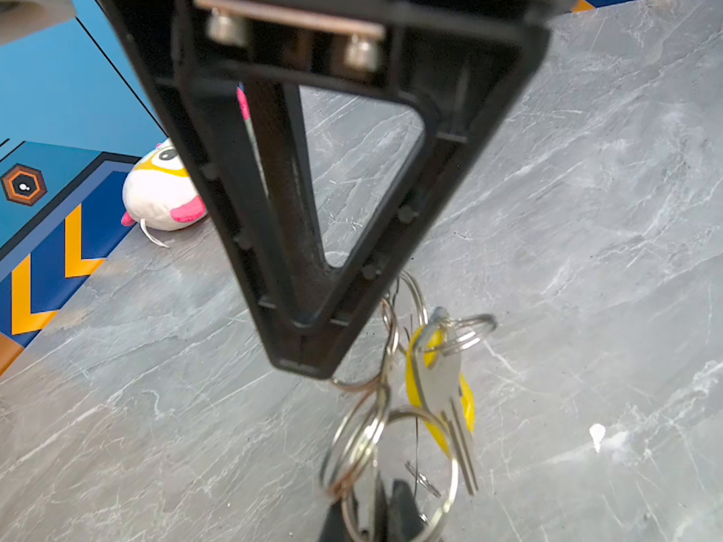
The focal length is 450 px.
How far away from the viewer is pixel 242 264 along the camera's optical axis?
0.093 metres

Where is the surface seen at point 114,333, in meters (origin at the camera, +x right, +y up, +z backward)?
(-0.253, -0.059, -0.473)

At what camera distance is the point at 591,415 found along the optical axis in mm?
244

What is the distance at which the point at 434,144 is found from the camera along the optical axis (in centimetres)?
6.8

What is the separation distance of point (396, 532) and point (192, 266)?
45.8 centimetres

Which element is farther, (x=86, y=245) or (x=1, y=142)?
(x=86, y=245)

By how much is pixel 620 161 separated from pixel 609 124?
0.048 metres

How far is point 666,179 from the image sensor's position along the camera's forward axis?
0.316 m

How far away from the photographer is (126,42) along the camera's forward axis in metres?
0.067

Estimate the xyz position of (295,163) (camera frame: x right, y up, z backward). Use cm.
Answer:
(-1.6, 2.5, -11.1)

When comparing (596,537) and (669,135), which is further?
(669,135)

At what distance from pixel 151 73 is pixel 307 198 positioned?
0.166 ft

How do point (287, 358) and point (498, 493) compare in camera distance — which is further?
point (498, 493)

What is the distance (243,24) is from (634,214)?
0.321 m

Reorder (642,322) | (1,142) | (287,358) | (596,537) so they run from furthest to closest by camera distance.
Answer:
(1,142) → (642,322) → (596,537) → (287,358)

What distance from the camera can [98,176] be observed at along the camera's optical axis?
614mm

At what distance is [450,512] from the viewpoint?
24.3cm

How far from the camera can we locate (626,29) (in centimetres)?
44.7

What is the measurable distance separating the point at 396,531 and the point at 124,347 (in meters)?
0.442

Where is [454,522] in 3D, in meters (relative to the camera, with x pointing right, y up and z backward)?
(0.049, -0.123, -0.240)

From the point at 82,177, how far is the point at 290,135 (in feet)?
1.987

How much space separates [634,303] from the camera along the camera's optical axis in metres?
0.271

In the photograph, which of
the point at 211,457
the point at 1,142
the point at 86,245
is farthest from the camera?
the point at 86,245
